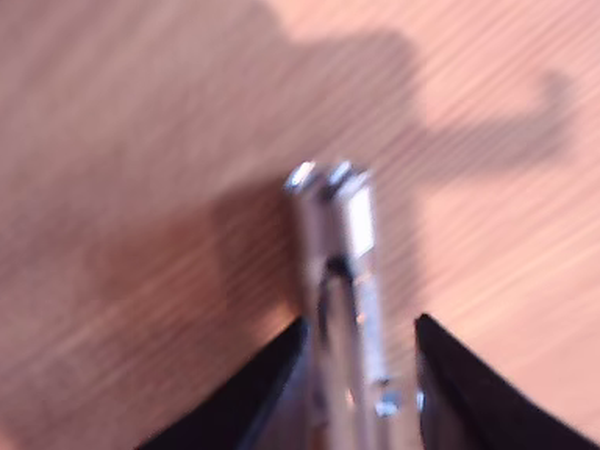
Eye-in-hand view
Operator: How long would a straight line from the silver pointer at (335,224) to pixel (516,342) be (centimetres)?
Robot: ~7.3 cm
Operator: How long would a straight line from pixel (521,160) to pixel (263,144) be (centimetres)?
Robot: ~7.0 cm
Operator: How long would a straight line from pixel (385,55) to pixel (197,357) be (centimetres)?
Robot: ~8.9 cm
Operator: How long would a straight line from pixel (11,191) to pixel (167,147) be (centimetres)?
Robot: ~3.5 cm
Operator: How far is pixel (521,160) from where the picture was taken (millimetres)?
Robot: ~187 mm
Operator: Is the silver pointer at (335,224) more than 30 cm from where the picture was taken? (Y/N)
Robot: N
